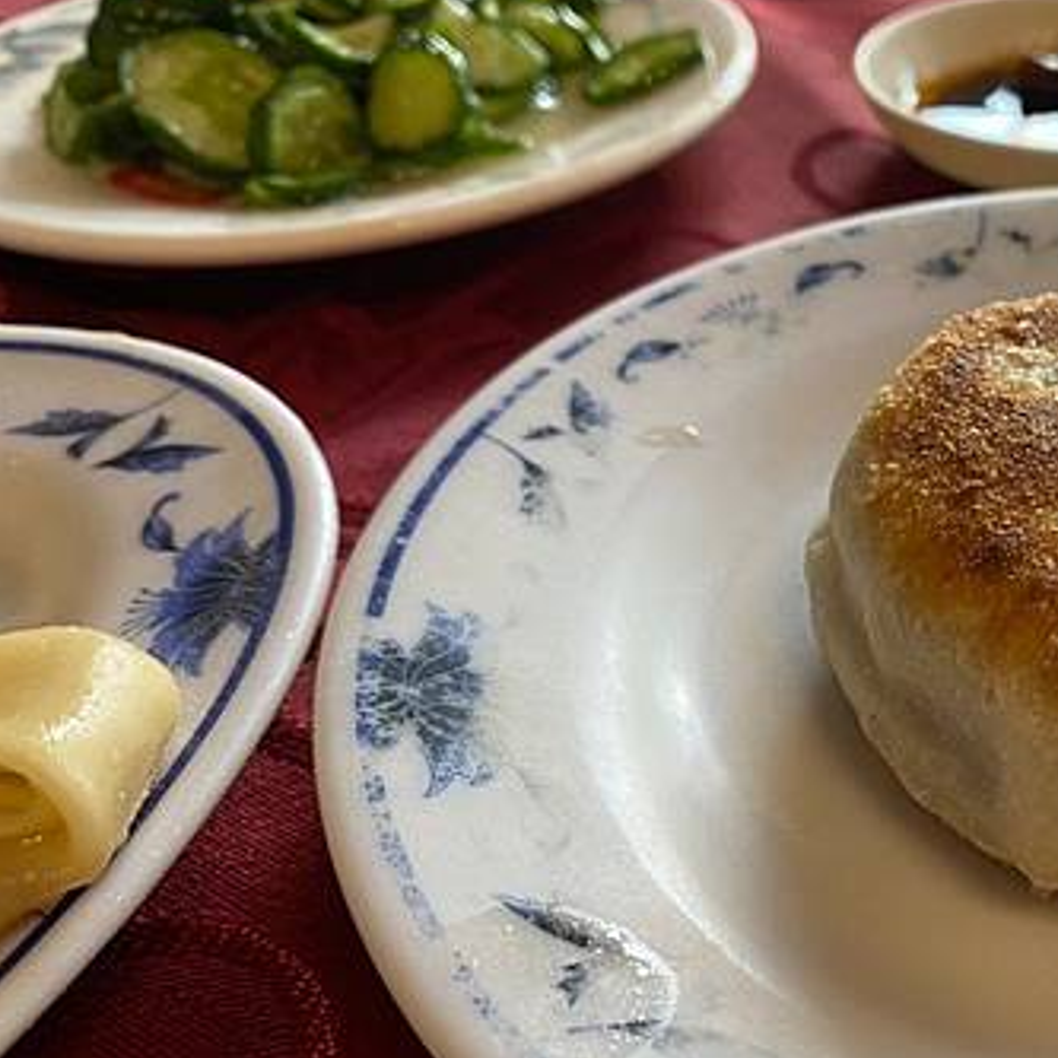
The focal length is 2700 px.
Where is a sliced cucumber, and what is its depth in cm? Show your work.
Pixel: (198, 96)
Endpoints: (144, 42), (249, 166)
Size in pixels = √((249 - 144)² + (166 - 42)²) = 162 px
Physical size ≈ 2.8 cm
Distance = focal length × physical size / size in pixels = 2700 × 2.8 / 162 = 46.7 cm
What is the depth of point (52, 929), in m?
0.307
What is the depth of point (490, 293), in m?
0.444
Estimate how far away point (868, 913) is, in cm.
32.8
